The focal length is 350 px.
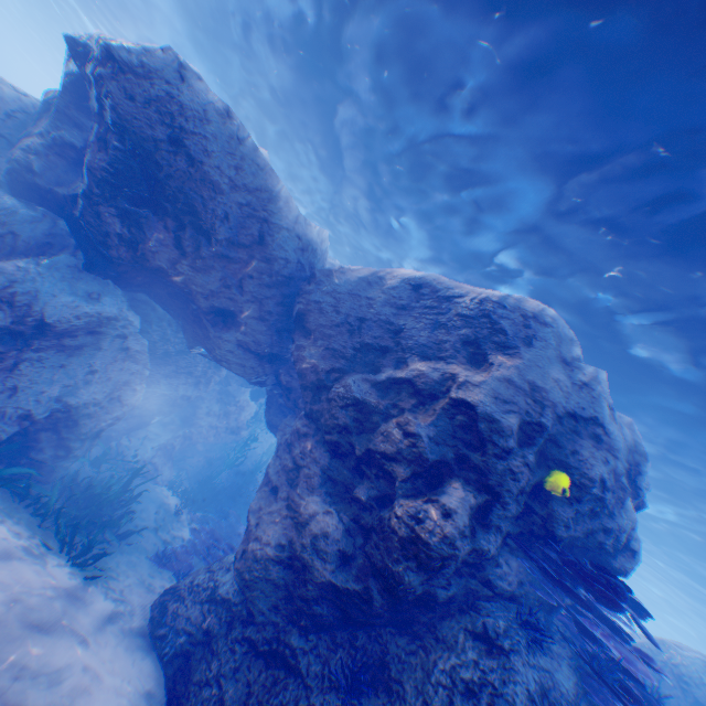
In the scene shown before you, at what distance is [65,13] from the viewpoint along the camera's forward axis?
74.9 ft

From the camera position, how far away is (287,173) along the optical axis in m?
17.2

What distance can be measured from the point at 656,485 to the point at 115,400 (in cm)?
1993

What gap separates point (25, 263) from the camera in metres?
6.19

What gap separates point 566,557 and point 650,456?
36.7 feet

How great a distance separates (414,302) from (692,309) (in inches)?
238

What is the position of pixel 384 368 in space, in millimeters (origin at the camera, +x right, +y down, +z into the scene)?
(586, 298, 6582)

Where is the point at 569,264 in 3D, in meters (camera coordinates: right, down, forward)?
(5.52, -2.26, 8.98)

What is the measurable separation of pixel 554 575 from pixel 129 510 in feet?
30.8

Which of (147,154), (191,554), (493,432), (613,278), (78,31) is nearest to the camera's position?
(493,432)

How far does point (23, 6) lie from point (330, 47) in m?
39.6

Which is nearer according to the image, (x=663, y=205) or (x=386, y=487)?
(x=386, y=487)

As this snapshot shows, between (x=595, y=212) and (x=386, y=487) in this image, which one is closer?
(x=386, y=487)

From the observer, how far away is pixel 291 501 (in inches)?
249

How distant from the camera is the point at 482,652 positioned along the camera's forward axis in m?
4.58

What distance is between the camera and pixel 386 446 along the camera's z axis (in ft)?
18.5

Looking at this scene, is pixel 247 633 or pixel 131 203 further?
pixel 131 203

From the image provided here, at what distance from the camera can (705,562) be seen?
17.3 m

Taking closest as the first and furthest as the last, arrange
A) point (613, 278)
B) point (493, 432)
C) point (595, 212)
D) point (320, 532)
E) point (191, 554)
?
1. point (493, 432)
2. point (320, 532)
3. point (595, 212)
4. point (613, 278)
5. point (191, 554)

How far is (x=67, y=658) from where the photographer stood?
428 centimetres

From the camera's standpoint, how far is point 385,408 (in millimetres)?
6051

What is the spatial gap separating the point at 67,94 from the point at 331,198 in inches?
412

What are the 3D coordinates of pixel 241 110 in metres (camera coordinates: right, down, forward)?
(-4.94, -10.69, 15.59)
